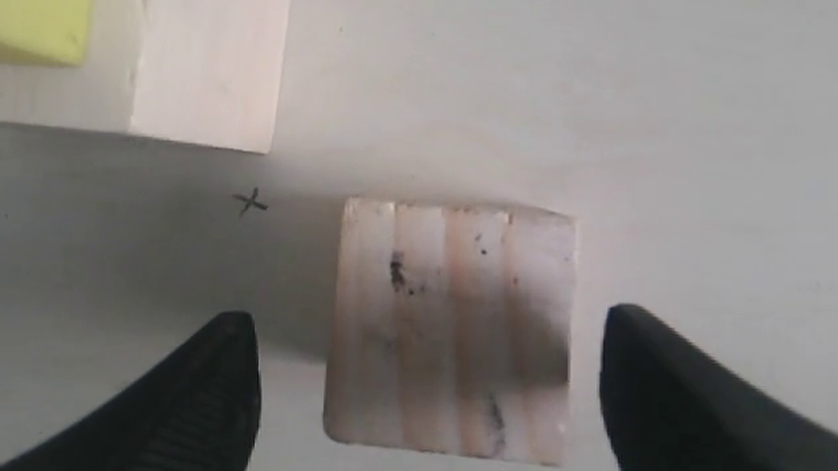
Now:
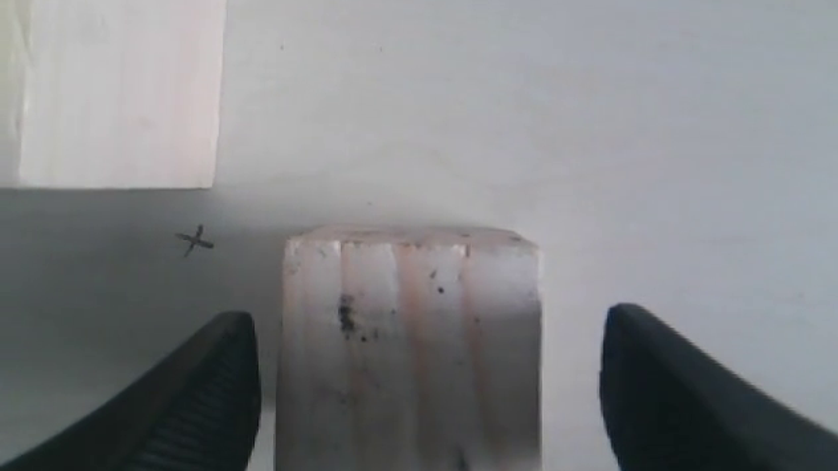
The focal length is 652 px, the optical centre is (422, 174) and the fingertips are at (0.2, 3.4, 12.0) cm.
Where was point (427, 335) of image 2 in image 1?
[468, 292]
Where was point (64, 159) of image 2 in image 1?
[164, 113]
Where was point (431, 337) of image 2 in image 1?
[472, 293]
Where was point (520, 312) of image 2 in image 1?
[556, 275]
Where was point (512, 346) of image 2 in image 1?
[546, 306]
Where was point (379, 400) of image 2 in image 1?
[422, 347]
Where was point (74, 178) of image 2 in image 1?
[170, 130]
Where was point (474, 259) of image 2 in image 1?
[516, 226]
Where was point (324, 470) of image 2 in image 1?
[368, 408]
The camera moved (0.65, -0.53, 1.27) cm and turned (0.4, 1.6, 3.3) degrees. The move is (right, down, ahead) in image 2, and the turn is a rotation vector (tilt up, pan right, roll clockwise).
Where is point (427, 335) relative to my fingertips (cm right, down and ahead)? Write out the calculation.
Match in image 1: (468, 292)
Lens distortion: small
Corrected for the turn = (468, 292) rotated by (-0.4, -1.6, -3.3) degrees = (457, 294)
Parallax in y = 294 - 335 = -41 px
Pixels from centre = 294 - 174 = 120 px
Depth = (focal length * move down - pixels from centre * move ahead) / parallax = (652 * (-0.53) - 120 * 1.27) / (-41) = (-345.56 - 152.4) / (-41) = -497.96 / (-41) = 12.1 cm
Right of the camera = (x - centre x) * depth / focal length = (427 - 422) * 12.1 / 652 = 0.1 cm
Down from the camera = (y - centre y) * depth / focal length = (335 - 174) * 12.1 / 652 = 3.0 cm
From the fingertips = (right, down, depth) - fingertips = (0.1, 3.0, 12.1) - (0.2, 3.4, 12.0) = (-0.1, -0.4, 0.1) cm
Would closing now pinch that exact spot? yes
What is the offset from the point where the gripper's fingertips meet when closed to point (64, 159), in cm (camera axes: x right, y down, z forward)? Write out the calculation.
Match in image 1: (164, 113)
Lens distortion: small
Corrected for the turn = (164, 113) rotated by (-0.4, -1.6, -3.3) degrees = (140, 133)
Parallax in x = 140 - 64 = 76 px
Pixels from centre = 140 - 422 = -282 px
Depth = (focal length * move right - pixels from centre * move ahead) / parallax = (652 * 0.65 - (-282) * 1.27) / 76 = (423.8 - (-358.14)) / 76 = 781.94 / 76 = 10.3 cm
Right of the camera = (x - centre x) * depth / focal length = (64 - 422) * 10.3 / 652 = -5.7 cm
Down from the camera = (y - centre y) * depth / focal length = (159 - 174) * 10.3 / 652 = -0.2 cm
From the fingertips = (right, down, depth) - fingertips = (-5.7, -0.2, 10.3) - (0.2, 3.4, 12.0) = (-5.9, -3.6, -1.7) cm
Would closing now pinch that exact spot? no
